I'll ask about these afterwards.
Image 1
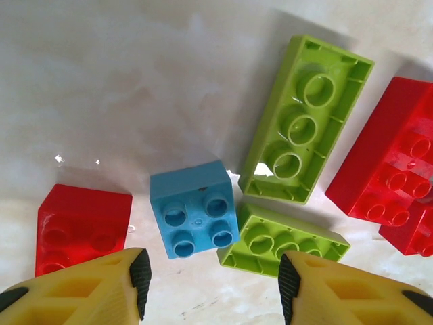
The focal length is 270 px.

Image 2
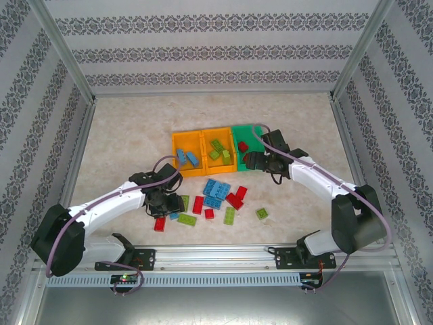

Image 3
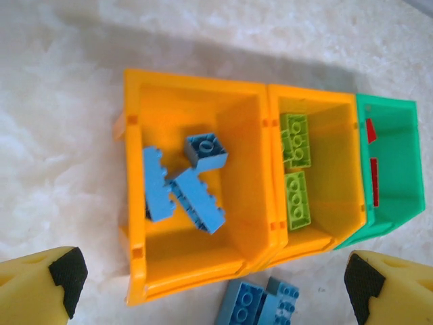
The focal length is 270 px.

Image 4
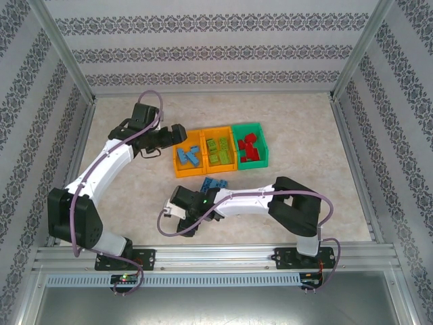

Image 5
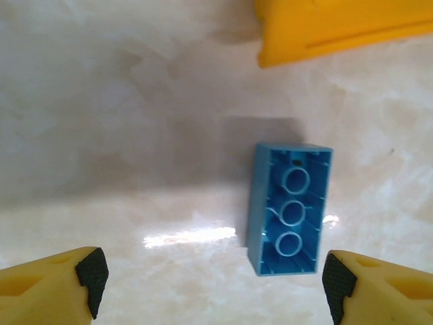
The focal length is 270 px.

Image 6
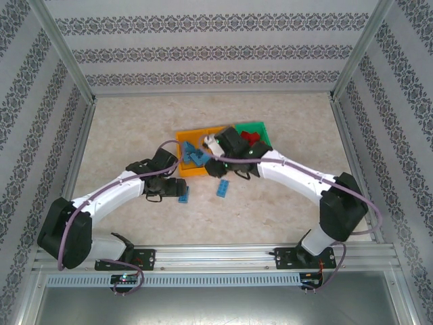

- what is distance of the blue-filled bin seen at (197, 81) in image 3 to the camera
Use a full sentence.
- The photo places the blue-filled bin seen at (197, 81) in image 3 at a depth of 201mm.
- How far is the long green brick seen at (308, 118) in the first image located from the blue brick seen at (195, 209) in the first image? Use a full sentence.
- In the real scene, the long green brick seen at (308, 118) in the first image and the blue brick seen at (195, 209) in the first image are separated by 58mm, point to point.
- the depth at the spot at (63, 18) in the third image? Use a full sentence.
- Relative to the camera, the spot at (63, 18) in the third image sits at a depth of 232mm.
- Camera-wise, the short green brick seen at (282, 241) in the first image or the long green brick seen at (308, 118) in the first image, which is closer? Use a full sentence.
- Of the short green brick seen at (282, 241) in the first image and the long green brick seen at (308, 118) in the first image, nearest the camera position is the long green brick.
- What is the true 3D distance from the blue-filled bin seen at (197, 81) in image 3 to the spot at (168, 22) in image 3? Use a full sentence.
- The distance separating the blue-filled bin seen at (197, 81) in image 3 and the spot at (168, 22) in image 3 is roughly 119mm.
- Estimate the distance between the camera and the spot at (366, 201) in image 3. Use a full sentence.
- From the lens, the spot at (366, 201) in image 3 is about 282mm away.
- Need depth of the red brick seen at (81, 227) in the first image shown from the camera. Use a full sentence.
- The range from the camera to the red brick seen at (81, 227) in the first image shown is 101mm.
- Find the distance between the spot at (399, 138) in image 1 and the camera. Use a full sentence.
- The spot at (399, 138) in image 1 is at a depth of 111mm.
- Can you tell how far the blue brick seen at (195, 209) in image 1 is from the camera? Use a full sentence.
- Looking through the camera, the blue brick seen at (195, 209) in image 1 is about 109mm away.
